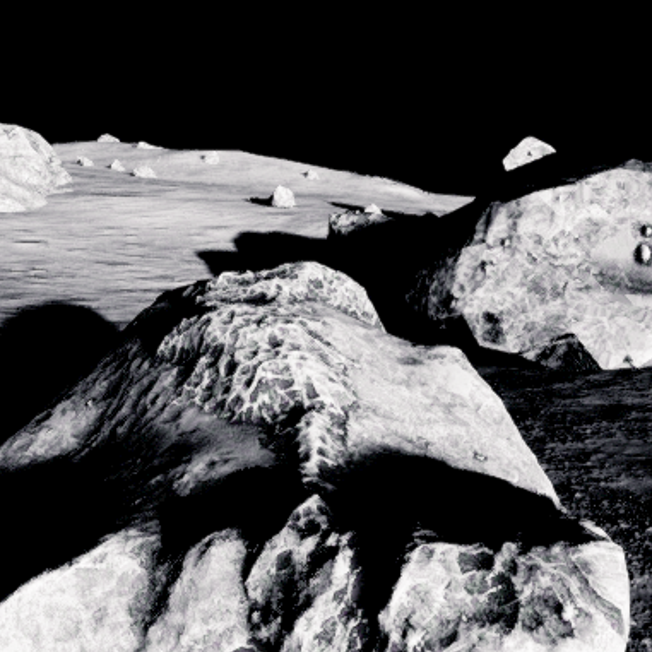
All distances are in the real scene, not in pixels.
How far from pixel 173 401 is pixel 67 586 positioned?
65.7 inches

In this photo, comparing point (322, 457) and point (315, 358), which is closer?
point (322, 457)

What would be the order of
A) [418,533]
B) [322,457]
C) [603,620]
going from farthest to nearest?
[322,457], [418,533], [603,620]

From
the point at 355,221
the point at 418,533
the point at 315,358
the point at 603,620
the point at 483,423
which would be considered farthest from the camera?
the point at 355,221

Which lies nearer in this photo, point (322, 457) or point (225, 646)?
point (225, 646)

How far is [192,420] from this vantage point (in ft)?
13.1

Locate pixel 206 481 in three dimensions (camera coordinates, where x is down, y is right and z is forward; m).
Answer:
(0.91, -0.68, 3.26)

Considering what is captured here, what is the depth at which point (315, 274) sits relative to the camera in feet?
22.0

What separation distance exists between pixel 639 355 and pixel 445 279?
5400 mm

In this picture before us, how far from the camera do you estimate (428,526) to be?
2.40m

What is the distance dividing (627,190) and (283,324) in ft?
40.8

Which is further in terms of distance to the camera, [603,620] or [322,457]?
[322,457]

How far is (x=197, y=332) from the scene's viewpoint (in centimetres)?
460

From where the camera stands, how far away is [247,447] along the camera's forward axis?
3.52 metres

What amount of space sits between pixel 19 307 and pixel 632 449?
21.5 m

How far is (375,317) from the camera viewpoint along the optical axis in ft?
23.1

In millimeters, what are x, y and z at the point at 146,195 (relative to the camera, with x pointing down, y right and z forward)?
(-11221, -15344, 50324)

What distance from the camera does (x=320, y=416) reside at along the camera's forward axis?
3.64 meters

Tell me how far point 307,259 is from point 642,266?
25.1m

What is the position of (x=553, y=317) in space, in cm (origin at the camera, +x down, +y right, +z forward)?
(-20, 573, 1317)

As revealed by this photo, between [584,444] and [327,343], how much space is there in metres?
6.28

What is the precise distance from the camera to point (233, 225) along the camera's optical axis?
137 ft

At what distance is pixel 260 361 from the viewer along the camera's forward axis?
4020mm
